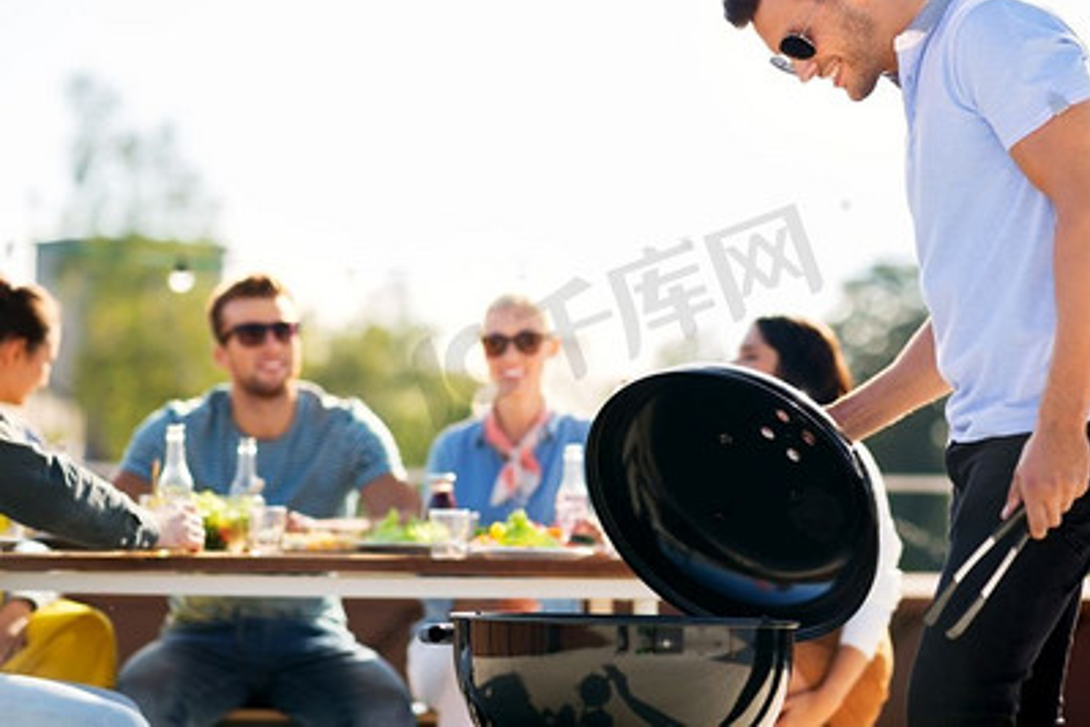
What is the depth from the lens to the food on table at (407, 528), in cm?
425.2
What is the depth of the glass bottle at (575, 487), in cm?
471.1
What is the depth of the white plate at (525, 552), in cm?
393.4
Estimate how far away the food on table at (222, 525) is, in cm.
415.2
